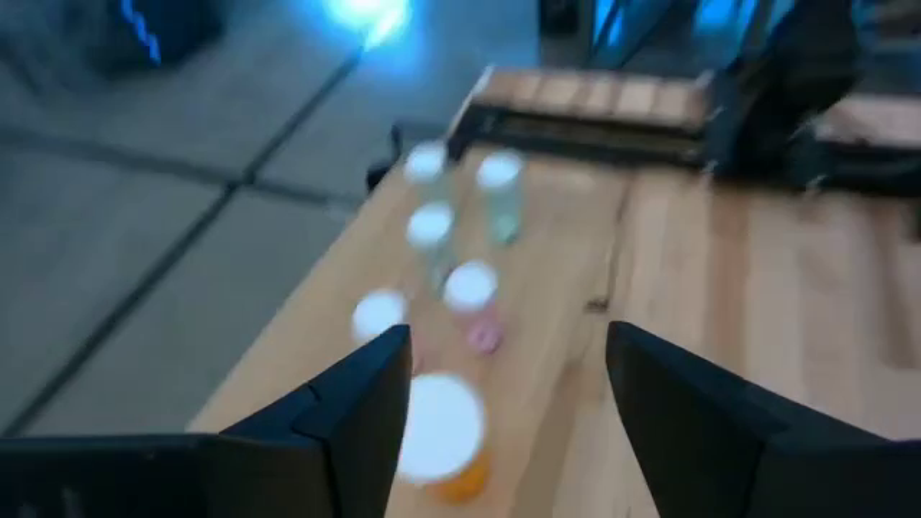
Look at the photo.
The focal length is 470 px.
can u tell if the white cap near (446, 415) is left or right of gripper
Left, judging by the image.
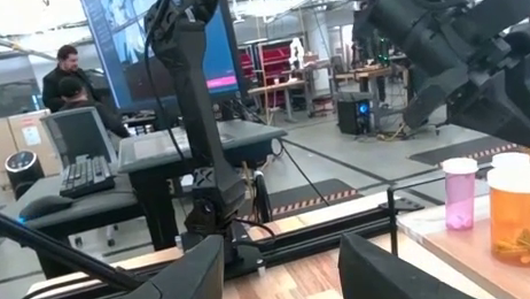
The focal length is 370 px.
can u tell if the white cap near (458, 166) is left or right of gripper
Right, judging by the image.
